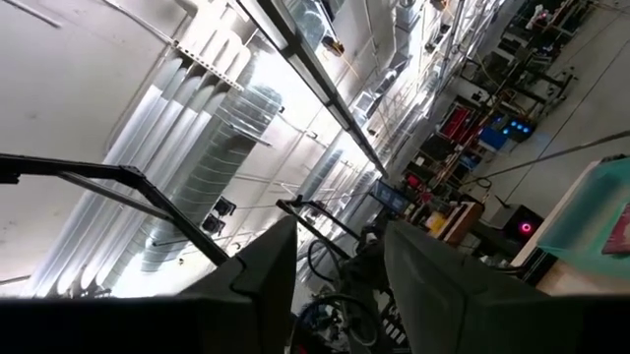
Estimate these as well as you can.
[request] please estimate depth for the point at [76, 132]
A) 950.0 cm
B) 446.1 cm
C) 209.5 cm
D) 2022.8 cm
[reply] C)
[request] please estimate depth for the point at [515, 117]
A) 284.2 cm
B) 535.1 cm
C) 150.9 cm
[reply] B)
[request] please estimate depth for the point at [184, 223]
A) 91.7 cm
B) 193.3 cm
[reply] A)
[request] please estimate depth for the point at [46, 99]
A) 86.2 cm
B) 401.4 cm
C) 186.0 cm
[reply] C)
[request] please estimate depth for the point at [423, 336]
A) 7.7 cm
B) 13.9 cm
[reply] A)
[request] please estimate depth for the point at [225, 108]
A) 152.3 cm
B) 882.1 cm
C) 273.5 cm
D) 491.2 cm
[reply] C)
